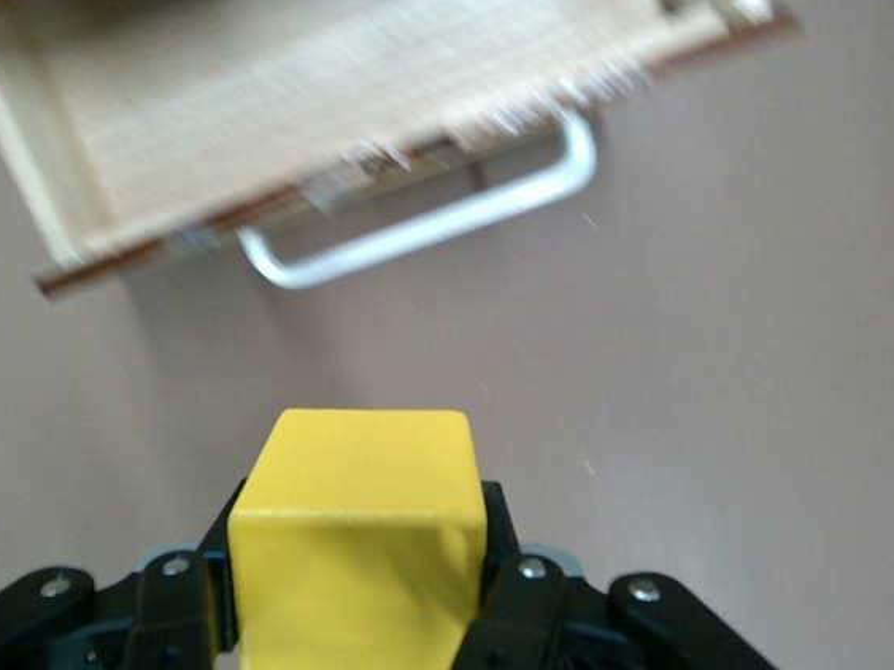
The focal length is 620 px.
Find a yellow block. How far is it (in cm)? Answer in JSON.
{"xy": [356, 526], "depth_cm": 11.6}
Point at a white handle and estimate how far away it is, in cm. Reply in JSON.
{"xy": [564, 177], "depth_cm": 28.7}
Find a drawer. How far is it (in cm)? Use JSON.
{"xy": [272, 65], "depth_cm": 29.8}
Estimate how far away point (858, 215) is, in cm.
44.3
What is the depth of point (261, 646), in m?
0.122
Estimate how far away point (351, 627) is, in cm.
12.0
